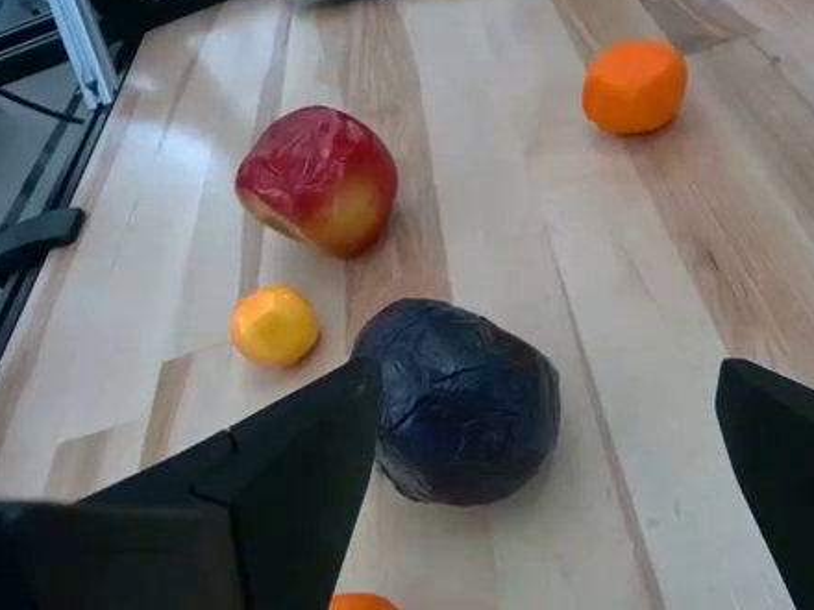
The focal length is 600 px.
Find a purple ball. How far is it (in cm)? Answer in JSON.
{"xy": [456, 403], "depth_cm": 15.2}
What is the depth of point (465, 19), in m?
0.372
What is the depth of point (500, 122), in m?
0.299
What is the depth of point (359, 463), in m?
0.094
